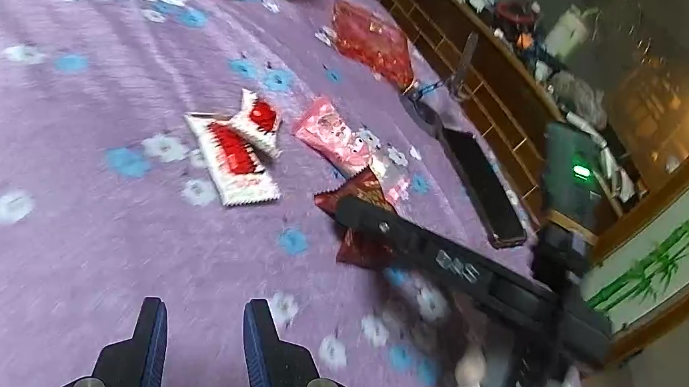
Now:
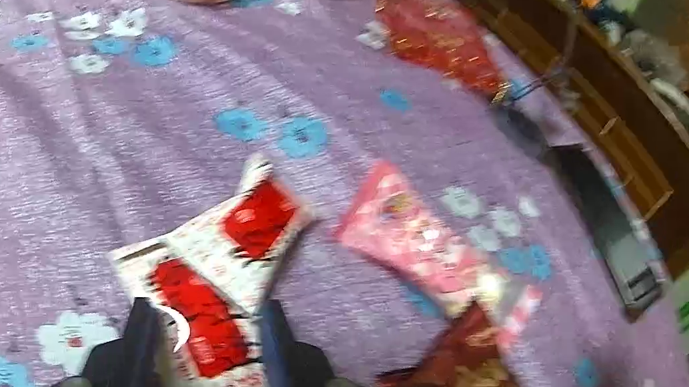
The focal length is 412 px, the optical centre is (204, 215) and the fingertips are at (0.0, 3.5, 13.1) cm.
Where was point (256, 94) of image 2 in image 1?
[253, 53]
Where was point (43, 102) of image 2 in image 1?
[130, 31]
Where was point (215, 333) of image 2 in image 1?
[239, 156]
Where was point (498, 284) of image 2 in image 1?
[384, 168]
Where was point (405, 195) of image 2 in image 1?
[333, 114]
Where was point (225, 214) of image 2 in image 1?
[246, 109]
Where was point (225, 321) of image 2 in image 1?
[245, 152]
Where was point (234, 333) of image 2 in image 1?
[249, 158]
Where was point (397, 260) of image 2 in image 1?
[327, 145]
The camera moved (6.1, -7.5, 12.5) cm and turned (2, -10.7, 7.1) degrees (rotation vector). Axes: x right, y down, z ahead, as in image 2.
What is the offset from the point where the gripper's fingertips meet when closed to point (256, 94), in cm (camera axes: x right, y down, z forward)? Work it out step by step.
Match in image 1: (253, 53)
Lens distortion: small
Without the rotation = (253, 53) rotated by (-2, 10.7, -7.1) degrees = (312, 54)
Shift in x = 312 - 256 = 56 px
Pixels from centre = 312 - 204 = 108 px
Depth = (focal length * move right - pixels from centre * move ahead) / shift = (412 * 6.1 - 108 * 12.5) / 56 = (2513.2 - 1350) / 56 = 1163.2 / 56 = 20.8 cm
Right of the camera ~ 2.7 cm
Down from the camera ~ -6.3 cm
From the fingertips = (right, down, depth) - fingertips = (2.7, -6.3, 20.8) - (0.0, 3.5, 13.1) = (2.7, -9.8, 7.7) cm
Between the fingers? no
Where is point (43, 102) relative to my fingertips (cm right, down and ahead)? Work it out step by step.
Match in image 1: (130, 31)
Lens distortion: noticeable, but triangulation still works here
Without the rotation = (130, 31) rotated by (-2, 10.7, -7.1) degrees = (188, 57)
Shift in x = 188 - 43 = 145 px
Pixels from centre = 188 - 204 = -16 px
Depth = (focal length * move right - pixels from centre * move ahead) / shift = (412 * 6.1 - (-16) * 12.5) / 145 = (2513.2 - (-200)) / 145 = 2713.2 / 145 = 18.7 cm
Right of the camera ~ -8.0 cm
Down from the camera ~ -5.6 cm
From the fingertips = (right, down, depth) - fingertips = (-8.0, -5.6, 18.7) - (0.0, 3.5, 13.1) = (-8.0, -9.1, 5.6) cm
Between the fingers? no
